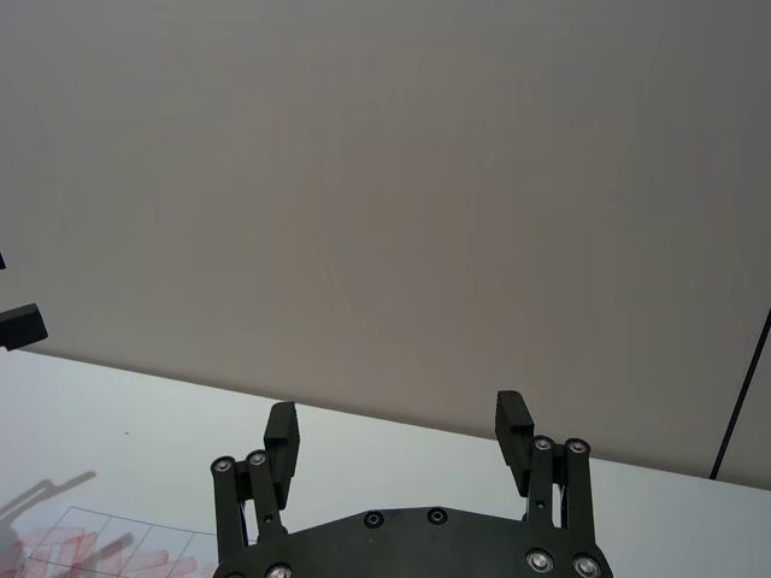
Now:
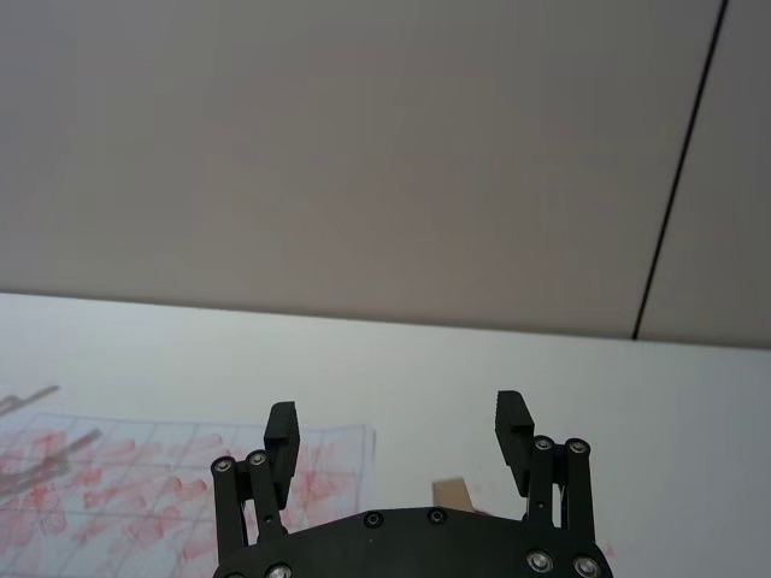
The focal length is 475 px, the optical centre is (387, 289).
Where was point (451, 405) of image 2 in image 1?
hidden
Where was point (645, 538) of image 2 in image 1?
out of view
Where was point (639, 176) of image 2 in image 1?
[728, 312]
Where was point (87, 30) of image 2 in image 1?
[179, 123]
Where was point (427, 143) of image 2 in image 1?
[502, 258]
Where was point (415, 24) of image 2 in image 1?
[502, 144]
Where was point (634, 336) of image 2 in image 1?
[712, 477]
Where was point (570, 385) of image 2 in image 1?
[643, 534]
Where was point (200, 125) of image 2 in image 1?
[273, 218]
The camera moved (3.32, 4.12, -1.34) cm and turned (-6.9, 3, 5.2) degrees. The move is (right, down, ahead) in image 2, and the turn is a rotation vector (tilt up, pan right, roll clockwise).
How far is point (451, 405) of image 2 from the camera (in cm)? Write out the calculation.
Match in image 1: hidden, so can't triangulate
Estimated depth ~ 36.8 cm
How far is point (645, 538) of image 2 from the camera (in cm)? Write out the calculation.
Match in image 1: out of view, so can't triangulate
Estimated depth ~ 28.3 cm
